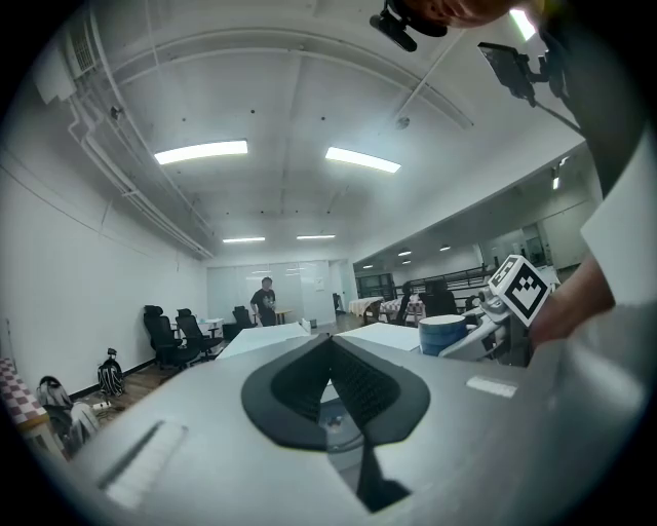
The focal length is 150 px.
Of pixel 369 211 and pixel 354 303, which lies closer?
pixel 354 303

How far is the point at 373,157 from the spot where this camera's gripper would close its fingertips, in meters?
2.455

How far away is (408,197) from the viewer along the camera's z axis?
11.475 feet

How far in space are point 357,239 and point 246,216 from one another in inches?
161.96

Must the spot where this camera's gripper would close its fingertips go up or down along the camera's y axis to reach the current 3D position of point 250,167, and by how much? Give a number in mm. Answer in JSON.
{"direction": "up", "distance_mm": 2049}

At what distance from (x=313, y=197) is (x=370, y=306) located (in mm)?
3587

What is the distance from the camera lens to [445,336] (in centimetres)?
17.3

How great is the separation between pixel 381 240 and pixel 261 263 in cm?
428.9

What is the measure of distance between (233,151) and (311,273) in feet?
16.002

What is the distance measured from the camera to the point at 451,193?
8.045 feet

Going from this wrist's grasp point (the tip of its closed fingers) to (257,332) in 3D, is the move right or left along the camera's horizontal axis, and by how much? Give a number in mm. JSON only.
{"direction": "left", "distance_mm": 922}

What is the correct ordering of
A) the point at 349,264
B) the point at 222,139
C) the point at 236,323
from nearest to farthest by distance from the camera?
1. the point at 222,139
2. the point at 236,323
3. the point at 349,264

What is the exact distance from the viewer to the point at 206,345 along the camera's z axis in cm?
226.9

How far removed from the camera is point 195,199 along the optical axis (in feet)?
10.620

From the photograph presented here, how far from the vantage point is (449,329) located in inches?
6.79

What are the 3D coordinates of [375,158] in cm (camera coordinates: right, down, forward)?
(68.3, -147.7, 194.6)

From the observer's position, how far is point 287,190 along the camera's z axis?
3856mm

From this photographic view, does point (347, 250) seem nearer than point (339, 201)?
No

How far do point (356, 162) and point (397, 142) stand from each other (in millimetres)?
1522

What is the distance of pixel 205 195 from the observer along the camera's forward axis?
3218mm

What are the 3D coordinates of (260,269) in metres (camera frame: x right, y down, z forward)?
(-2.492, 0.322, 5.437)

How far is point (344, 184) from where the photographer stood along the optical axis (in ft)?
12.868

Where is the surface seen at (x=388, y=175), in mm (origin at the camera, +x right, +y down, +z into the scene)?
(1624, -2299, 3678)

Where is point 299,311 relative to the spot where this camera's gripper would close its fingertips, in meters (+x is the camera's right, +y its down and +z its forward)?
(-1.060, 1.822, 5.380)

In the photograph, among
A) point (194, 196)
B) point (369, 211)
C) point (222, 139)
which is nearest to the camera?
point (222, 139)

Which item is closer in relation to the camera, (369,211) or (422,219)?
(422,219)

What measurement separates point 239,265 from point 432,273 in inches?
369.34
